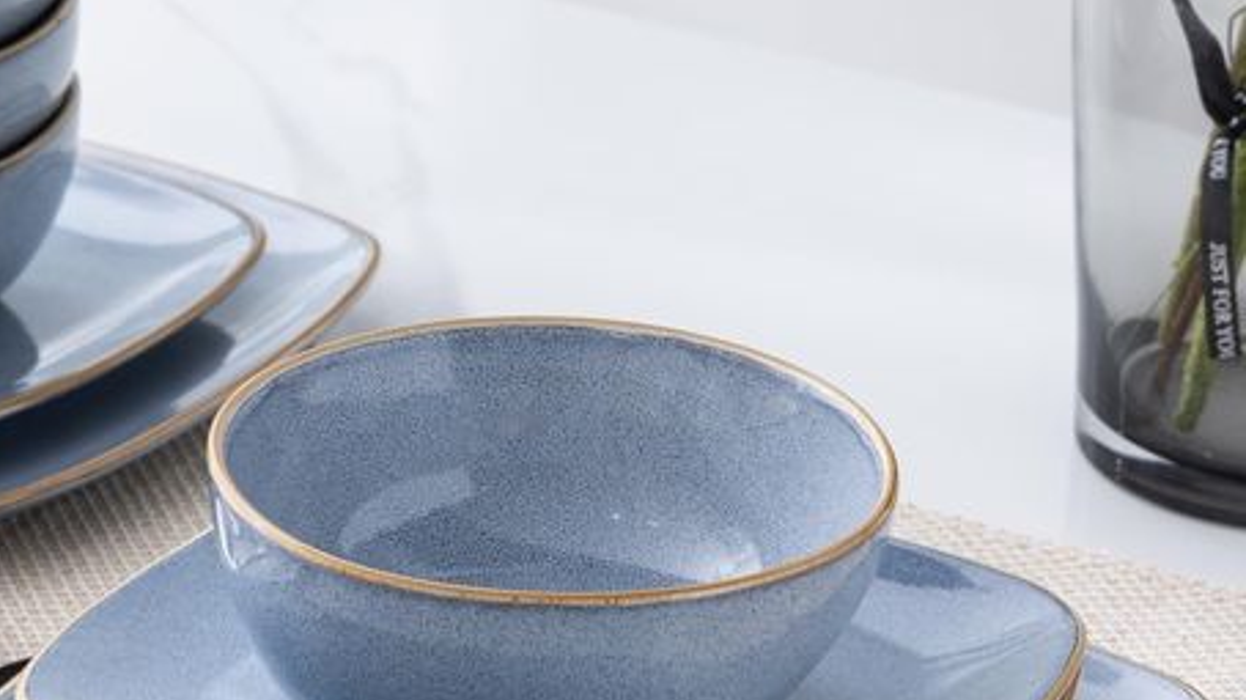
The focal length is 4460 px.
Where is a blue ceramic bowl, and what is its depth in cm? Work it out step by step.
Position in the image: (544, 542)
Edges: (220, 536), (874, 553)
Span in the image = √((874 − 220)² + (553 − 536)²) = 654 px
Real span ≈ 15.0 cm
Depth = focal length × real span ÷ span in the image = 4460 × 15.0 ÷ 654 = 102.3 cm
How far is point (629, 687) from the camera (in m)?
0.936
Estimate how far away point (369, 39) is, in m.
1.591
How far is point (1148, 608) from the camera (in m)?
1.165
